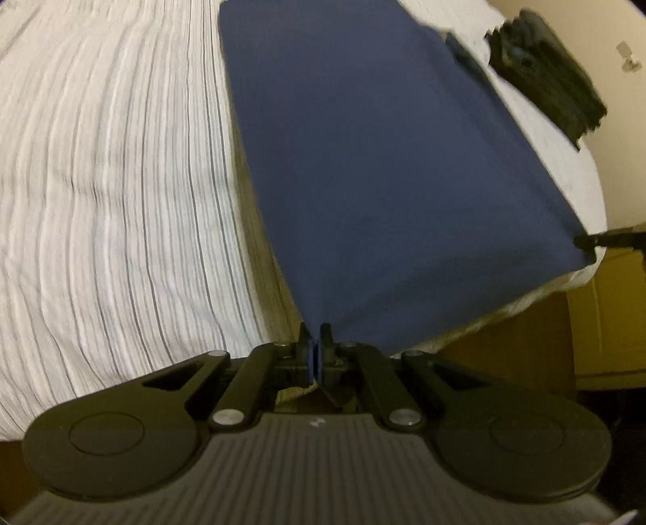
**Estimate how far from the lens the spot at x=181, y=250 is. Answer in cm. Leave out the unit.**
20.0

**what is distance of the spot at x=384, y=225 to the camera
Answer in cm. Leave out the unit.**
22.2

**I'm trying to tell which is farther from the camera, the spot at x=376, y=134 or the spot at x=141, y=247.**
spot at x=376, y=134

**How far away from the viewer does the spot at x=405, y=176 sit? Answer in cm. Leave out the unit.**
24.1

